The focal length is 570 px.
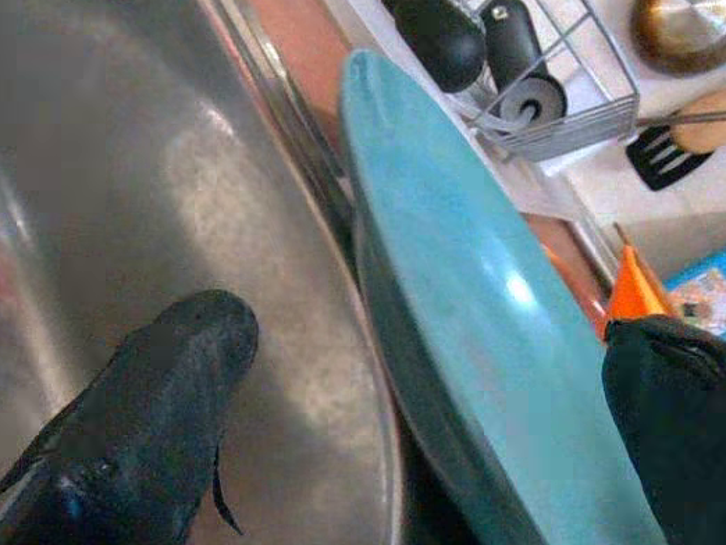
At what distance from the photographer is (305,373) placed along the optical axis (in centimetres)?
17.1

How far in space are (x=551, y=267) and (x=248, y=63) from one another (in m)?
0.16

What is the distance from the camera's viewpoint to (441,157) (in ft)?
0.74

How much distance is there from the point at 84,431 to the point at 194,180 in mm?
153

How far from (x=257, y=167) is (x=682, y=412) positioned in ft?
0.51

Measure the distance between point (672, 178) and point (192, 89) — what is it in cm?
63.8

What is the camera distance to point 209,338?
0.277 feet

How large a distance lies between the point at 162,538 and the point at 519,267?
205 mm

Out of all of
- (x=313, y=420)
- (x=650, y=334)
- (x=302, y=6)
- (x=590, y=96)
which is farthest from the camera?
(x=590, y=96)

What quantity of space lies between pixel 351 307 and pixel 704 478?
0.385 ft

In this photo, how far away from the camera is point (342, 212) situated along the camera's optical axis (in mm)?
192

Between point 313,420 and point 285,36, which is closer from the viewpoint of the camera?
point 313,420

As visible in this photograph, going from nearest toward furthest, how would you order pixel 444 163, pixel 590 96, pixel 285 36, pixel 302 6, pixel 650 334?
pixel 650 334
pixel 444 163
pixel 285 36
pixel 302 6
pixel 590 96

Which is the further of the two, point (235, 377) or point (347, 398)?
point (347, 398)

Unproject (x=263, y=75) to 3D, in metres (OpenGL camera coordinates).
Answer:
(-0.036, 0.072, -0.205)

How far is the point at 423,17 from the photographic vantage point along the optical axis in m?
0.33

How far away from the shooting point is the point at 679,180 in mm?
666

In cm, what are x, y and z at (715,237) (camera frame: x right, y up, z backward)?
(42.6, 4.3, -66.0)

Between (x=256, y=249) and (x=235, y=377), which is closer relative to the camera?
(x=235, y=377)

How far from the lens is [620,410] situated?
94 millimetres

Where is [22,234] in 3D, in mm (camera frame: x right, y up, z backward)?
(-149, 17, -248)

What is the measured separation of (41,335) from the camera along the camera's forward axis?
0.24 m

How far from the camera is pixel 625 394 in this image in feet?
0.30
